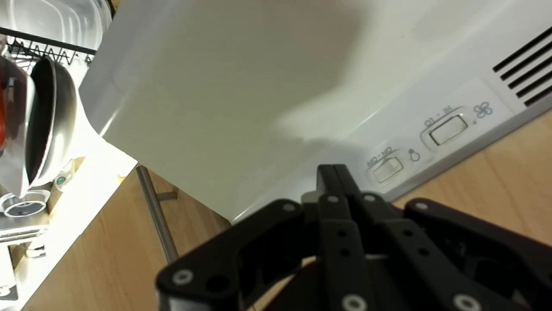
- lens-to-fan switch at (448, 129) distance: 20.2 cm
- lens-to-spot at (239, 198) distance: 29.1 cm
- lens-to-spot at (75, 249) distance: 55.2 cm
- lens-to-spot at (501, 164) distance: 18.5 cm
